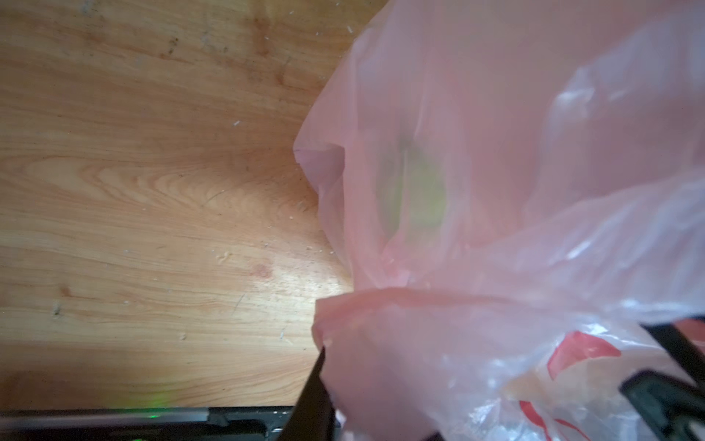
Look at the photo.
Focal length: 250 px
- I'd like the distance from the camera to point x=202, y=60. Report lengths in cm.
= 17.4
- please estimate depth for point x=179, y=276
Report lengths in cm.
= 19.0
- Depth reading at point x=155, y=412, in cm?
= 19.9
